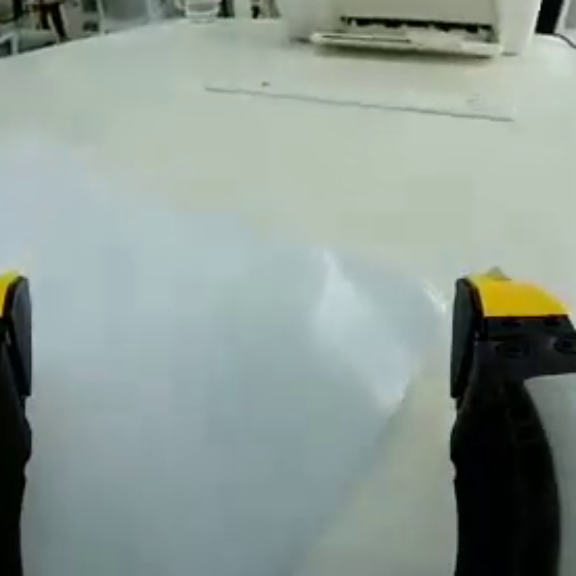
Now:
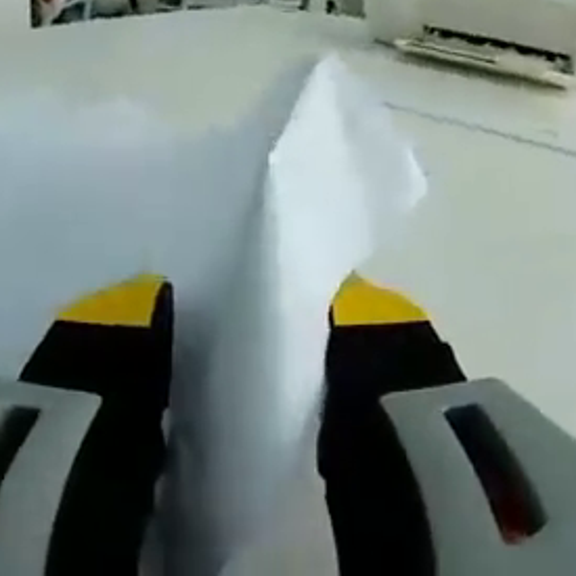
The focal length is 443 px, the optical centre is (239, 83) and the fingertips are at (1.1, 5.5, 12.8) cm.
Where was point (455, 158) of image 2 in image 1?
[381, 141]
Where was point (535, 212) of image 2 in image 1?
[464, 183]
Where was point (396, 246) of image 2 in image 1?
[315, 236]
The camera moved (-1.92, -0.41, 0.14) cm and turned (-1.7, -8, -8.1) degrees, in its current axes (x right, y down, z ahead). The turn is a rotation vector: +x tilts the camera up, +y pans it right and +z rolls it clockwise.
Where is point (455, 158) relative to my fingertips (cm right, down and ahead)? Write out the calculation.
Match in image 1: (381, 141)
Lens distortion: too large to triangulate
Estimated depth ≈ 26.7 cm
Right of the camera ≈ 14.3 cm
Down from the camera ≈ 4.9 cm
Offset = (right, down, depth) - fingertips = (14.3, 4.9, 26.7) - (1.1, 5.5, 12.8) = (13.2, -0.6, 13.9) cm
Between the fingers? no
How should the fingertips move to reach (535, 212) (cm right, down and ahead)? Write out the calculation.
Match in image 1: (464, 183)
Lens distortion: too large to triangulate
Estimated depth ≈ 19.6 cm
Right of the camera ≈ 16.2 cm
Down from the camera ≈ 7.1 cm
Offset = (right, down, depth) - fingertips = (16.2, 7.1, 19.6) - (1.1, 5.5, 12.8) = (15.1, 1.6, 6.8) cm
Between the fingers? no
